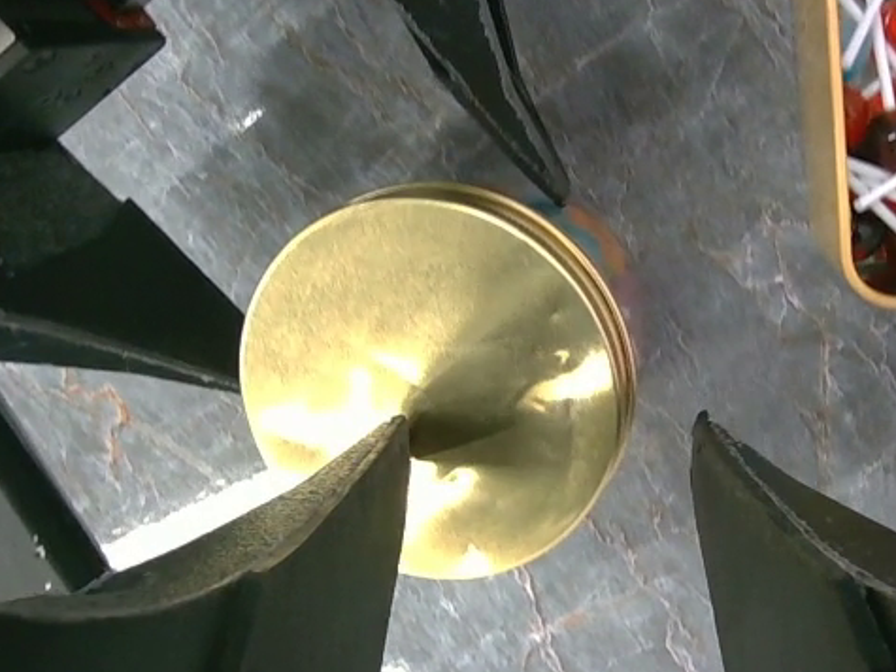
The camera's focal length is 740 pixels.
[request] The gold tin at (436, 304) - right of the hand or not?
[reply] no
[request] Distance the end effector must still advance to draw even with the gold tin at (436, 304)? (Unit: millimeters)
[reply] 17 mm
